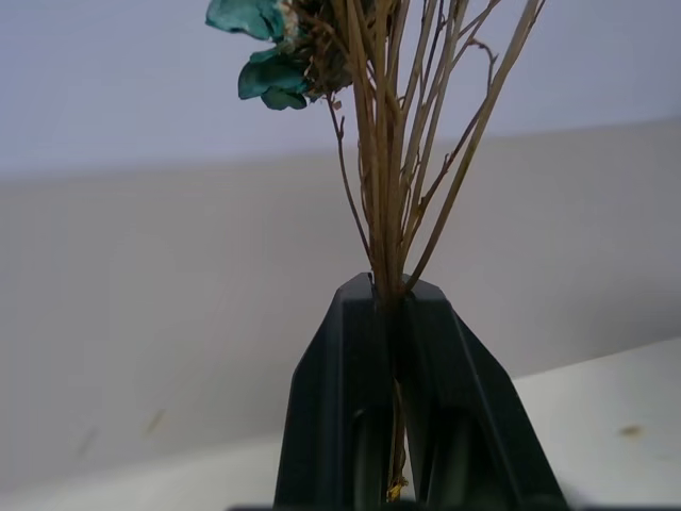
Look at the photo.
What depth would a depth sensor at the camera report for pixel x=399, y=305?
8.4 cm
Need the farther of pixel x=324, y=40 and pixel x=491, y=374 from the camera.
pixel x=324, y=40
Find out if pixel x=415, y=332 is farther than 4.4 cm from the camera
yes
How far does pixel x=616, y=492 lie from the point of view of this shot?
28.5 cm
Kindly provide the distance between pixel x=491, y=374 and pixel x=616, y=492.
30.8 cm
What is the distance between the camera and pixel x=404, y=314?
7.8 cm
Based on this photo, what's the distance between pixel x=399, y=305 and pixel x=324, y=40?
5.8 cm
pixel x=347, y=301 further than 4 cm from cam
yes
